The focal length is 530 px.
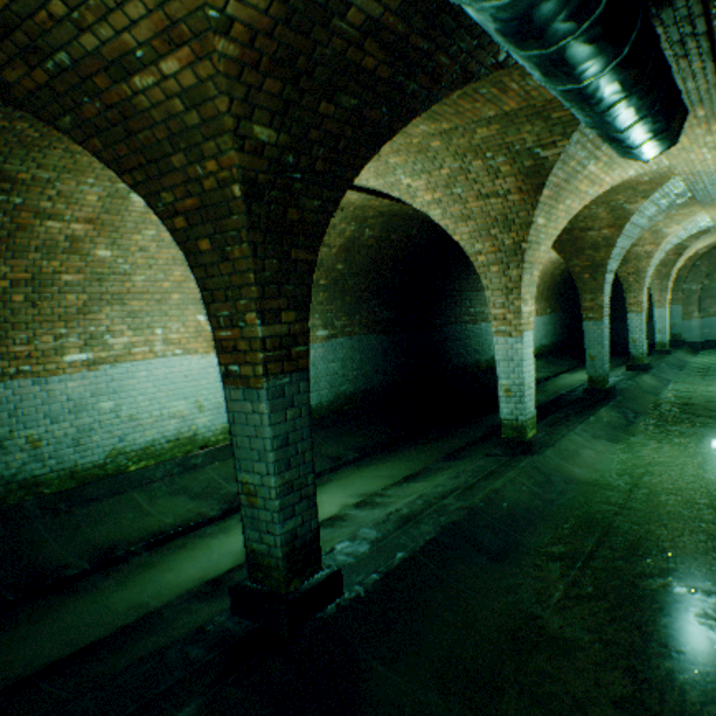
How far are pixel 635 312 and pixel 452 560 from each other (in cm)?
1342

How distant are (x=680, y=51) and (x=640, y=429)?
24.6 feet

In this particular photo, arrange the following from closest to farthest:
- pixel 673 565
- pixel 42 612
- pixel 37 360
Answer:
pixel 673 565, pixel 42 612, pixel 37 360

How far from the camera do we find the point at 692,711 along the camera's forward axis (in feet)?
10.6

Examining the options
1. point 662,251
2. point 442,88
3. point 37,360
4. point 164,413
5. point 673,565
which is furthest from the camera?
point 662,251

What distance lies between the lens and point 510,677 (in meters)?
3.68

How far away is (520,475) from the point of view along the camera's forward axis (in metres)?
6.98

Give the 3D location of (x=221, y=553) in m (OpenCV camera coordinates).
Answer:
(-1.64, 2.41, 6.67)

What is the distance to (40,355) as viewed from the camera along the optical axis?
7471mm

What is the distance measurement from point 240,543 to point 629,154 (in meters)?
6.15

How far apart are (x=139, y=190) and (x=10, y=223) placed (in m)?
3.72

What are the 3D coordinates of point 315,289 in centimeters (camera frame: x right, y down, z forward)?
(-83, -144, 1133)

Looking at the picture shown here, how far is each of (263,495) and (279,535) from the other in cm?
32

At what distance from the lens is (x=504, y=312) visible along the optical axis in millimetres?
7839

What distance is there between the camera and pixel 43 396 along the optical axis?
751 centimetres

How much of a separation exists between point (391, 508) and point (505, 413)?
2528 millimetres

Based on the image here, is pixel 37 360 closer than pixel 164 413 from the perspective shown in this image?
Yes

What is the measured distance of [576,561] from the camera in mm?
5120

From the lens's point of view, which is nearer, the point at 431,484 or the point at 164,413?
the point at 431,484

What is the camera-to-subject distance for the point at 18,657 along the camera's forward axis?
16.2 ft

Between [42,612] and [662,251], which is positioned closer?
[42,612]

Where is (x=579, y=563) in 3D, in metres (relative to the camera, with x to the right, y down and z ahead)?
(2.24, 2.06, 5.08)

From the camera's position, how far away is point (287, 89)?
330cm
